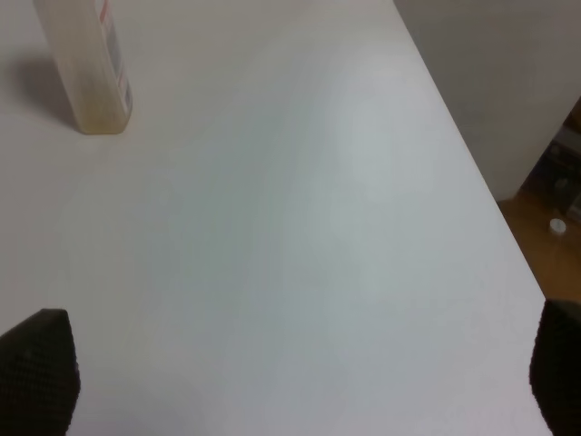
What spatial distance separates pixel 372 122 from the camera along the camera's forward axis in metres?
0.509

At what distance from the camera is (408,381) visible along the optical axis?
0.347 metres

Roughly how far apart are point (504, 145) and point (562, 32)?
0.320 m

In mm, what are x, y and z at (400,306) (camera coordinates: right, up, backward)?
(78, -59, -381)

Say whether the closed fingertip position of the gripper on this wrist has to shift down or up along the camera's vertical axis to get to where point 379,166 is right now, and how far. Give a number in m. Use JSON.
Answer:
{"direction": "up", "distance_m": 0.078}

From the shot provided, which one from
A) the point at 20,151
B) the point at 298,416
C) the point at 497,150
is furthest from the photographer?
the point at 497,150

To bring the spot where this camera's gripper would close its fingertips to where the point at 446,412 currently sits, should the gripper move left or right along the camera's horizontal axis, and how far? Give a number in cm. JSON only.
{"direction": "right", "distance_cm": 9.1}

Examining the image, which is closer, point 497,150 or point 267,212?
point 267,212

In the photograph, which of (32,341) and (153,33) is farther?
(153,33)

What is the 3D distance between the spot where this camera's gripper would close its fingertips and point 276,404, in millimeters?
226

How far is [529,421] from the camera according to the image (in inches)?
13.24

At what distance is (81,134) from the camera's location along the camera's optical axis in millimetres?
474

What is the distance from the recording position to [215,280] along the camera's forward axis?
38.6 centimetres

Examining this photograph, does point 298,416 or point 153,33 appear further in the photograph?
point 153,33

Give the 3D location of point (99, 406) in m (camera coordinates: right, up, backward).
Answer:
(-0.111, -0.108, -0.324)

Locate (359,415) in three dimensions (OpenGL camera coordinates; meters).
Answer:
(0.042, -0.116, -0.330)

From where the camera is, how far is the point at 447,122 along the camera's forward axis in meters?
0.516

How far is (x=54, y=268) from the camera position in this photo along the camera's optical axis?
1.260 feet

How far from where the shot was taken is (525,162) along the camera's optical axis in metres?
1.404

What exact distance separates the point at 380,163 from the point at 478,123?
2.792 feet

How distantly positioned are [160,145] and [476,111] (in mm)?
908

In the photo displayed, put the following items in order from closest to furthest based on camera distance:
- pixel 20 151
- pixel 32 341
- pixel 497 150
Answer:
pixel 32 341 < pixel 20 151 < pixel 497 150

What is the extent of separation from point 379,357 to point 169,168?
22.9 cm

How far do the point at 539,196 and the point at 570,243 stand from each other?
175 mm

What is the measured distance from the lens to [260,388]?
1.106 feet

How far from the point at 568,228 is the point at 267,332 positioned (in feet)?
4.778

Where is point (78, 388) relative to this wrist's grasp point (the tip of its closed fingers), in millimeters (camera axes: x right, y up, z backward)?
(-51, -6, -2)
